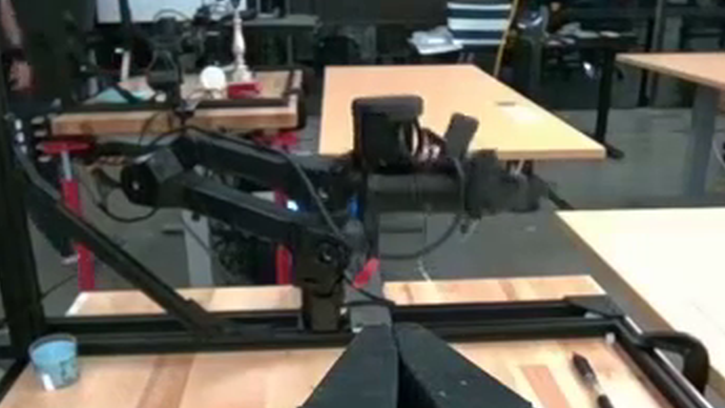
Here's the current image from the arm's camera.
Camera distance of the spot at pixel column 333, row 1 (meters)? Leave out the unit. 3.663
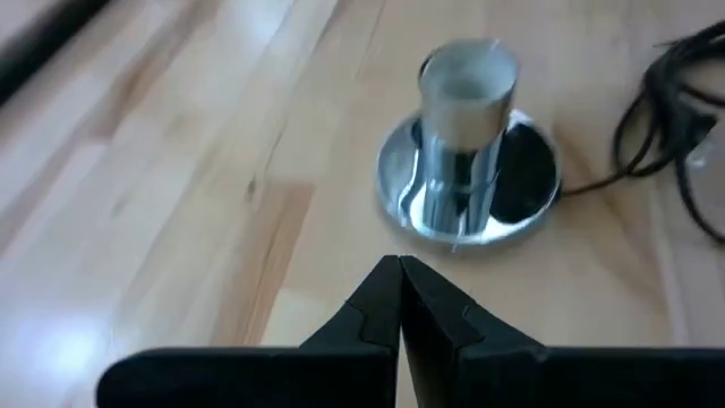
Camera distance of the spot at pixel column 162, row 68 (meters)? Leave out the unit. 0.332
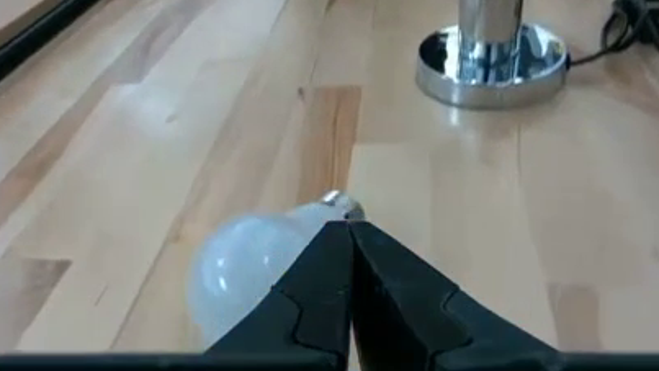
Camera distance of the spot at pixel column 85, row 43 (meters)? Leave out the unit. 0.505
